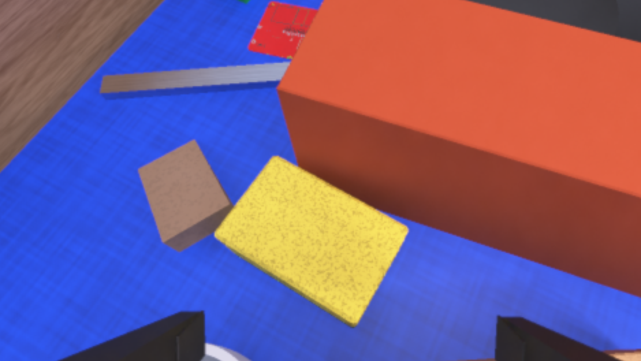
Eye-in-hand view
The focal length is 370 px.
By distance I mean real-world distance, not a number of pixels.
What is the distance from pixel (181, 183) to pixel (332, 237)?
0.111 m
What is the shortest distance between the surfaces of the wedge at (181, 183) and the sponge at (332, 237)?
0.011 m
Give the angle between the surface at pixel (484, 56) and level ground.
0 degrees
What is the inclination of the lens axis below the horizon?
64 degrees
